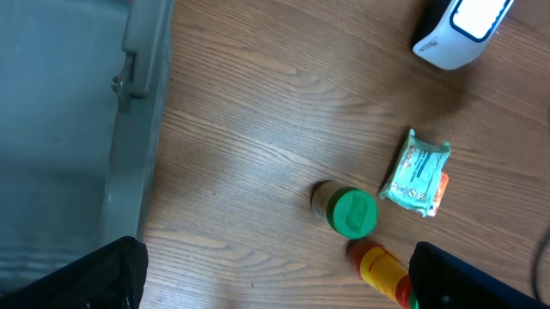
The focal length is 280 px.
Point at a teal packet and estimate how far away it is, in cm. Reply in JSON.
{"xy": [411, 184], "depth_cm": 44.3}
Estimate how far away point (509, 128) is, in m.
0.522
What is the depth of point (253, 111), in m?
0.416
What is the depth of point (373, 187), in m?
0.465
